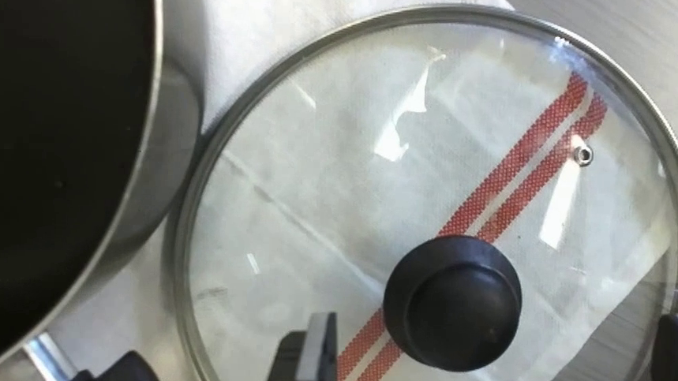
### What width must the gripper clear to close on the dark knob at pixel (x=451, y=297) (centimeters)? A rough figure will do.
6

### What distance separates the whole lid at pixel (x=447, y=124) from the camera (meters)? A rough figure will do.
0.26

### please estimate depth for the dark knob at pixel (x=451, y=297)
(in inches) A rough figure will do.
9

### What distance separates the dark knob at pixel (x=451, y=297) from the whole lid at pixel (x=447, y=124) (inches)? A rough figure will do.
3

